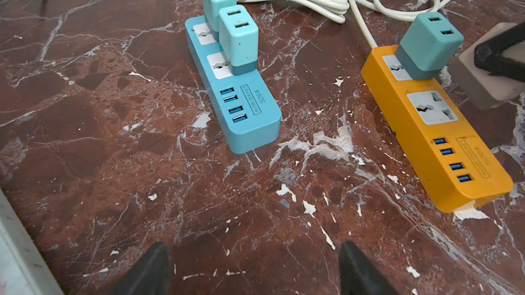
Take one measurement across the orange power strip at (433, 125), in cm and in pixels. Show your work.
Actual size ≈ 6.1 cm
Edge pixels: (402, 149), (458, 108)
Size in the image = sqrt((458 - 402)^2 + (149 - 108)^2) = 69 px
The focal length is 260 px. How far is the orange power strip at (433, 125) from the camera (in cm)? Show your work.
Distance from the camera = focal length * actual size / size in the image = 260 * 6.1 / 69 = 23.0 cm
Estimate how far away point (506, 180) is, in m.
0.20
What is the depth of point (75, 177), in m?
0.22
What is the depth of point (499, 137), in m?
0.26
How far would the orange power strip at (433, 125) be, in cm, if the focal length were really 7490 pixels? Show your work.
Distance from the camera = focal length * actual size / size in the image = 7490 * 6.1 / 69 = 662.2 cm
